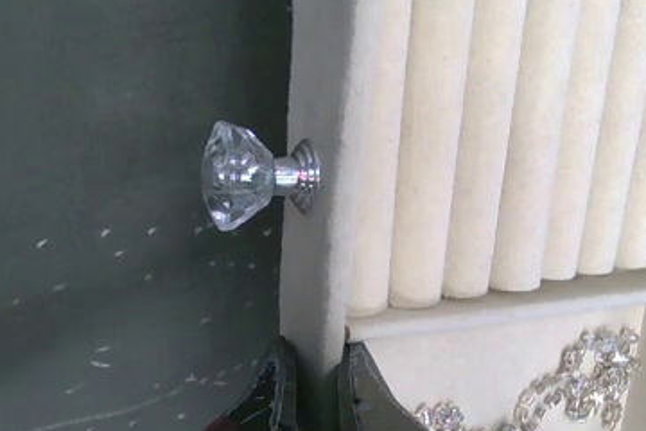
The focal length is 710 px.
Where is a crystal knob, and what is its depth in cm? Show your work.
Location: (241, 178)
Endpoints: (201, 171), (315, 197)
Apparent size = √((315 - 201)² + (197 - 171)²) = 117 px
Actual size ≈ 2.2 cm
Distance from the camera = focal length · actual size / apparent size = 710 · 2.2 / 117 = 13.4 cm
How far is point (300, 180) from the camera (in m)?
0.133
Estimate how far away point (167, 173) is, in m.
0.180
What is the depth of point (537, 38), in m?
0.179
